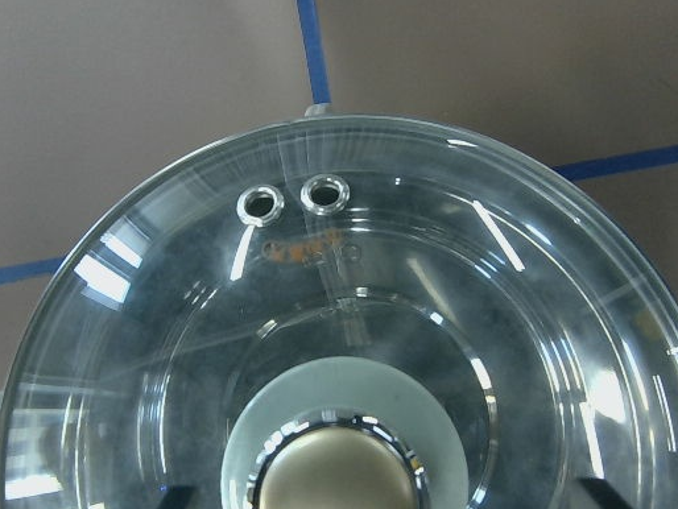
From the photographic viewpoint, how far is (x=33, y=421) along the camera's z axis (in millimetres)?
207

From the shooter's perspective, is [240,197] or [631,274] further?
[240,197]

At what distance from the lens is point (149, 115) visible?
0.366 metres

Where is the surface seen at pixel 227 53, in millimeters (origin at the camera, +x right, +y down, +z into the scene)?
(-67, -121, 367)

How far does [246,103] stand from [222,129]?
2.1 centimetres

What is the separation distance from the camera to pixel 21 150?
36.9cm

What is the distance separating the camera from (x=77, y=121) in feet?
1.208

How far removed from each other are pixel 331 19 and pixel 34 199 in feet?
0.679

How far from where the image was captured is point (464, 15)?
1.181 ft

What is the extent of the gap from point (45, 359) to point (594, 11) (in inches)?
13.34

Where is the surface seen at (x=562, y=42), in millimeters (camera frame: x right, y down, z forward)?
(129, -122, 354)

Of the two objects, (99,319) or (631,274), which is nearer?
(631,274)

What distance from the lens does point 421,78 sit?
1.170ft

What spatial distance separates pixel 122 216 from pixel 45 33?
231 mm

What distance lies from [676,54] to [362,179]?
243 millimetres

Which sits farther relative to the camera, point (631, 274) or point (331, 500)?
point (631, 274)

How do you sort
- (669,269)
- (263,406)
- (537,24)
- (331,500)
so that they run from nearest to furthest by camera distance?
(331,500) < (263,406) < (669,269) < (537,24)

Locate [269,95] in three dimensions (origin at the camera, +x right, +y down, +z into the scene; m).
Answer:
(-0.041, -0.094, 0.362)

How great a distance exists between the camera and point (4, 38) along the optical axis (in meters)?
0.380

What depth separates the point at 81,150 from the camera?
0.366 meters

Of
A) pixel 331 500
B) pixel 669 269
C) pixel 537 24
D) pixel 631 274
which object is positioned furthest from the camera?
pixel 537 24

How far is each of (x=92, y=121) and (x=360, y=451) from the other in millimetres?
300

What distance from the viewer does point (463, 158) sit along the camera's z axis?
8.15 inches
